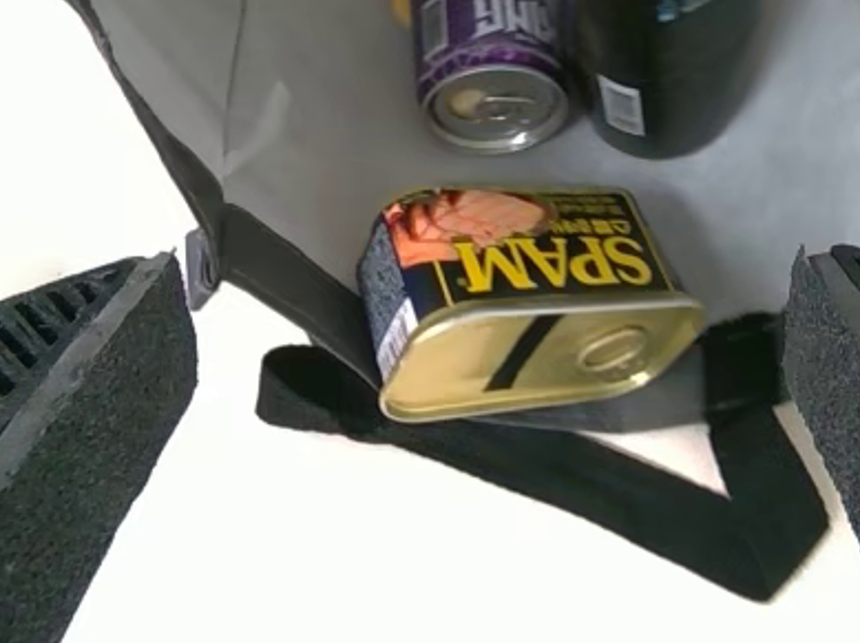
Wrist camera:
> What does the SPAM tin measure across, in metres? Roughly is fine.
0.09 m
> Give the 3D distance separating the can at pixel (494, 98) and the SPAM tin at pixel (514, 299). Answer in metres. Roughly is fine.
0.10 m
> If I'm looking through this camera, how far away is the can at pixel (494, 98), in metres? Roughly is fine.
0.32 m
